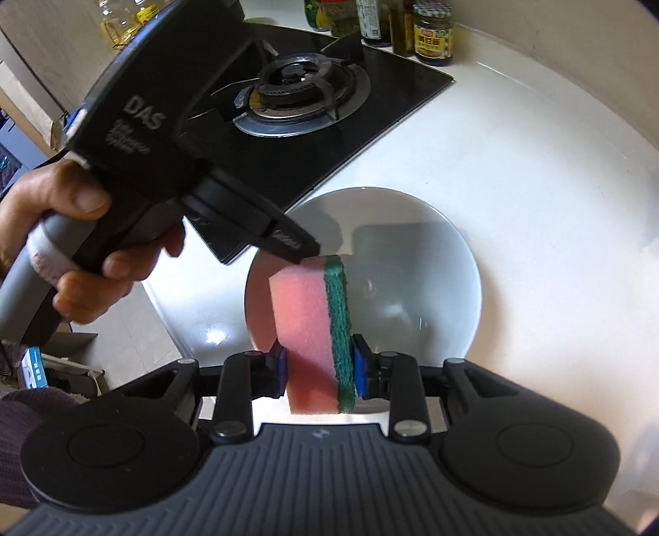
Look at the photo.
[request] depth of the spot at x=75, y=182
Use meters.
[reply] Its depth is about 0.090 meters.
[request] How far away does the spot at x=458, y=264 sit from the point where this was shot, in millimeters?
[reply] I'd say 216 millimeters.
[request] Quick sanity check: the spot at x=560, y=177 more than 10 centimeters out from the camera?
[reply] yes
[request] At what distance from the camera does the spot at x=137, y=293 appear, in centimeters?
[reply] Roughly 129.0 centimeters.
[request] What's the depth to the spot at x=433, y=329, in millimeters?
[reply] Roughly 228 millimeters.
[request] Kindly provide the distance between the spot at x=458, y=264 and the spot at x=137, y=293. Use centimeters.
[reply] 146.3 centimeters or so.
